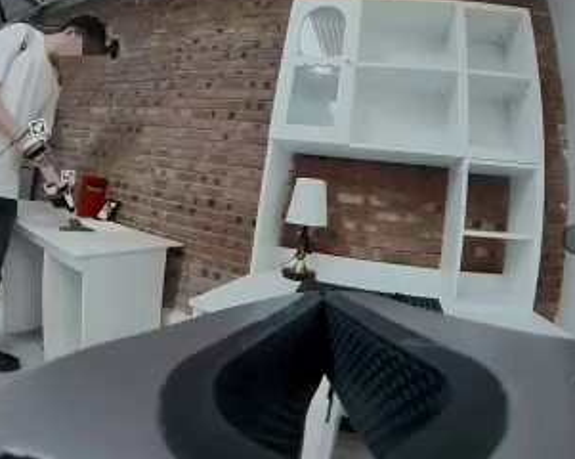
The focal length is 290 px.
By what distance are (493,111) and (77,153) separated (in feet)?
8.366

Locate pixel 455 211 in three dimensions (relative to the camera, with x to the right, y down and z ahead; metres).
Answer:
(0.596, -0.043, 0.935)

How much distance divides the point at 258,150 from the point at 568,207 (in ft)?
4.972

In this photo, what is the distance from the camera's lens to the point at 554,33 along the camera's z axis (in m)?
0.880

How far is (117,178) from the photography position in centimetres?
169.0

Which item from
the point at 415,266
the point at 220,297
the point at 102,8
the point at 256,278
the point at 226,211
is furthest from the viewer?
the point at 102,8

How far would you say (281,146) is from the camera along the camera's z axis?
1135 mm

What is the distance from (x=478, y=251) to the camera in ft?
3.648

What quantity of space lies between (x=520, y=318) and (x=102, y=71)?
2.723 m

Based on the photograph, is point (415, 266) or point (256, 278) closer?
point (256, 278)

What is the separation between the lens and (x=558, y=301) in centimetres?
102.8

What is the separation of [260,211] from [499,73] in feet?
3.373

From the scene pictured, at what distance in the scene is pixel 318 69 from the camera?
0.963 metres

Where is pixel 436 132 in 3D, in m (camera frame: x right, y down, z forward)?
(0.630, -0.387, 1.069)

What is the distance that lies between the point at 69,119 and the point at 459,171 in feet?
8.394

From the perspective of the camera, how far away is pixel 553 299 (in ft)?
3.401

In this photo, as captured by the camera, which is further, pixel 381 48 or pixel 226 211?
pixel 226 211

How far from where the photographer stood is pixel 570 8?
0.714 meters

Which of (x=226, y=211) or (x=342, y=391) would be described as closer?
(x=342, y=391)

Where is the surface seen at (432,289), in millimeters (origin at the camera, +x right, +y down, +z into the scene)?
(547, 252, 1052)

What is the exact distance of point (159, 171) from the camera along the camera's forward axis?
62.33 inches

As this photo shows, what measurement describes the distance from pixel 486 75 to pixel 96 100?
7.720ft

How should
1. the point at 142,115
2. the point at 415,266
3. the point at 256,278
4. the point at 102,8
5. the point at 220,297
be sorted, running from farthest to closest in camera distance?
1. the point at 102,8
2. the point at 142,115
3. the point at 415,266
4. the point at 256,278
5. the point at 220,297
